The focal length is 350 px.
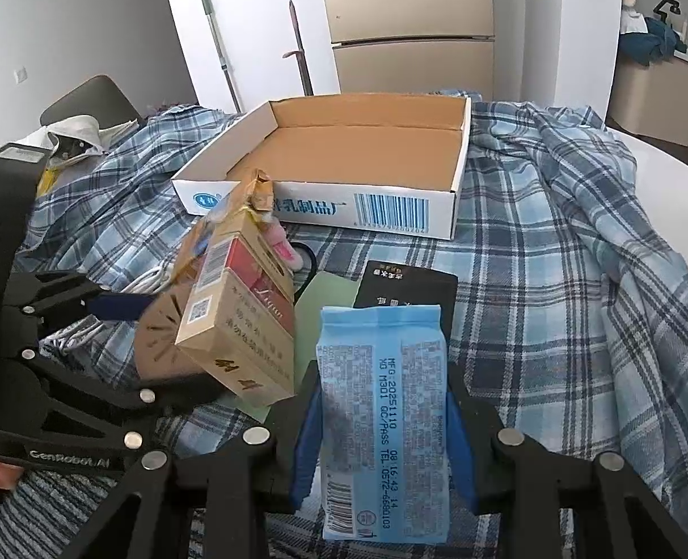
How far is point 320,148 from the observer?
13.66 inches

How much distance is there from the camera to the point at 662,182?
24.5 centimetres

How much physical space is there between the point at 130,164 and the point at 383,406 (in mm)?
492

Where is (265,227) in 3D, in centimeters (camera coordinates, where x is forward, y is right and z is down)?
(20.5, -4.8, -3.1)

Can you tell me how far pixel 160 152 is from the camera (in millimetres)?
420

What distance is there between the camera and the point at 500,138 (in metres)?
0.30

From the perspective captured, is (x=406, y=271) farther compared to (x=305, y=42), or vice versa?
(x=305, y=42)

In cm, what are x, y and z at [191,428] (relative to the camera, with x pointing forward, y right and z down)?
(16.5, -8.5, 8.0)

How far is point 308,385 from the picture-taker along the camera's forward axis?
3.92 inches

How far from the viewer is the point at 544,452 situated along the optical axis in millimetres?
63

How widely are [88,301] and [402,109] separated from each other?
339 mm

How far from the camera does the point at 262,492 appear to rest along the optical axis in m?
0.06

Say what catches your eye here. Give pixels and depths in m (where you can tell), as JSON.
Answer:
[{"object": "disc", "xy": [161, 339], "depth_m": 0.185}, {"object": "blue plaid cloth", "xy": [549, 271], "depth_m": 0.193}, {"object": "black packet", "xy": [408, 288], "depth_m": 0.166}, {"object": "light blue tissue pack", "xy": [382, 423], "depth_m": 0.097}, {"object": "white table", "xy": [680, 174]}, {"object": "open white cardboard tray", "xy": [322, 202], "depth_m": 0.238}]

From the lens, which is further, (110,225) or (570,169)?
(110,225)

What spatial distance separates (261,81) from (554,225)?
1.76m

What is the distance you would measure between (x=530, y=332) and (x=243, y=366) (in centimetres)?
14.7

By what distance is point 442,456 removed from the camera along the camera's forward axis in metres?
0.09

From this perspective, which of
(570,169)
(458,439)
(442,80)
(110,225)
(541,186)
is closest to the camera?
(458,439)
